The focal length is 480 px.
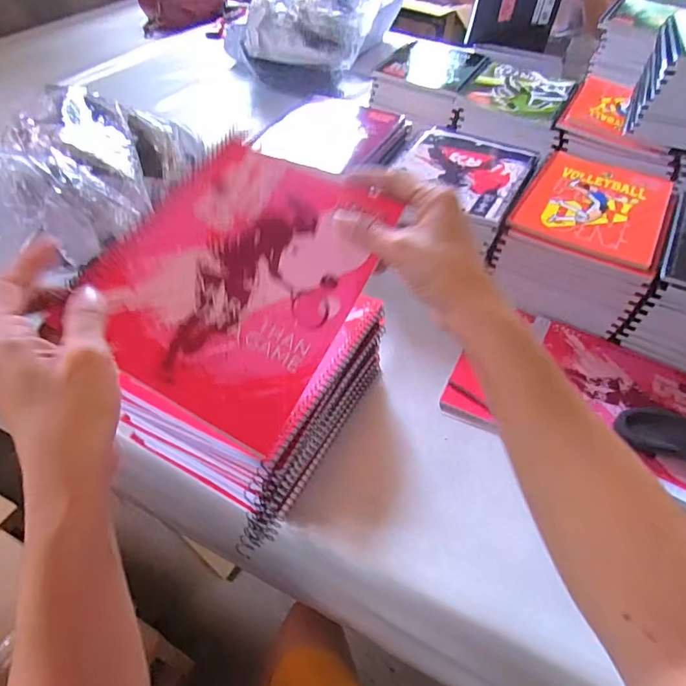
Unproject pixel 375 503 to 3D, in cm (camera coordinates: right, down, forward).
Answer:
(2.8, 13.9, 41.4)

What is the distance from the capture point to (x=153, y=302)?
293 millimetres

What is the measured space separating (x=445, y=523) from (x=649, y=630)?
0.18m

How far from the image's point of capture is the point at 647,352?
516 mm

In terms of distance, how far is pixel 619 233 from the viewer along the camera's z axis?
1.668 feet

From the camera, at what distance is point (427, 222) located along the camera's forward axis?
304 mm

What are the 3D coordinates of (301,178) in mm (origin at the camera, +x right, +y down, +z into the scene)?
(-31, -124, 361)

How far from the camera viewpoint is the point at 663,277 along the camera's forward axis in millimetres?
467

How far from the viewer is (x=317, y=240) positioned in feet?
1.12

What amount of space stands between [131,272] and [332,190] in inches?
6.17

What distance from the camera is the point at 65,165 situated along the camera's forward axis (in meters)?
0.43

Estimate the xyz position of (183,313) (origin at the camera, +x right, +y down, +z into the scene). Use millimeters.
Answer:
(-100, -18, 300)

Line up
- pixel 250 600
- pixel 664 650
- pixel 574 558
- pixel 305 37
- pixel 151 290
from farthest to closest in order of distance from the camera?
pixel 250 600 > pixel 305 37 > pixel 151 290 > pixel 574 558 > pixel 664 650

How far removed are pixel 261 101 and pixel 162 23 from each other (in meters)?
0.39

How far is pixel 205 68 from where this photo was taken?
1048 millimetres

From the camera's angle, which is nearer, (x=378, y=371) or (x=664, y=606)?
(x=664, y=606)

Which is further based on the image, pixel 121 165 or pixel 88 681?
pixel 121 165

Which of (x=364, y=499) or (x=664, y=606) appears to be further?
(x=364, y=499)

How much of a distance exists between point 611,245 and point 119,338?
1.544 ft

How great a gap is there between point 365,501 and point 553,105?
0.66 meters

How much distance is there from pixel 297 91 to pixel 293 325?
78.9cm

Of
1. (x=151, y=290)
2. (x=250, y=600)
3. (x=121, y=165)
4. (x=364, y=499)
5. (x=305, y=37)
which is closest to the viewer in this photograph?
(x=151, y=290)

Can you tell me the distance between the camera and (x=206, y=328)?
30.3cm
